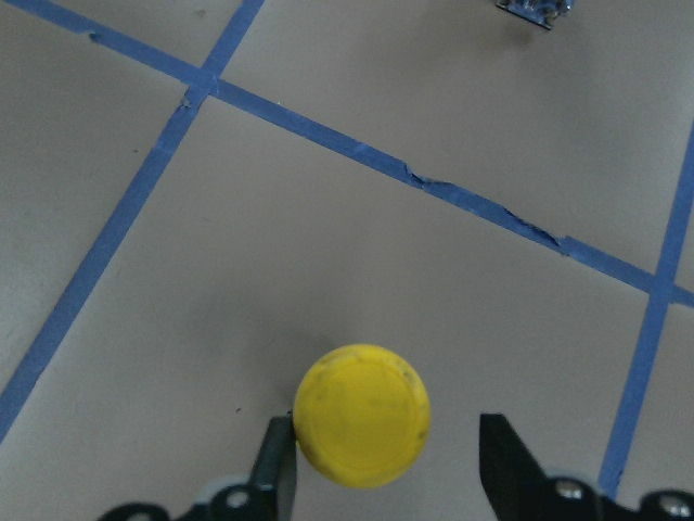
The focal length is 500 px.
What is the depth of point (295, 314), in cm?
22.1
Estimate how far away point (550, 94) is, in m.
0.260
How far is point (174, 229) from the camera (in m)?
0.224
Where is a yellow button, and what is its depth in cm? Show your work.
Pixel: (362, 413)
Opposite edges: (362, 344), (362, 486)
Apparent size = 486 - 344 = 142 px
Actual size ~ 4.0 cm
Depth = focal length * actual size / apparent size = 500 * 4.0 / 142 = 14.1 cm
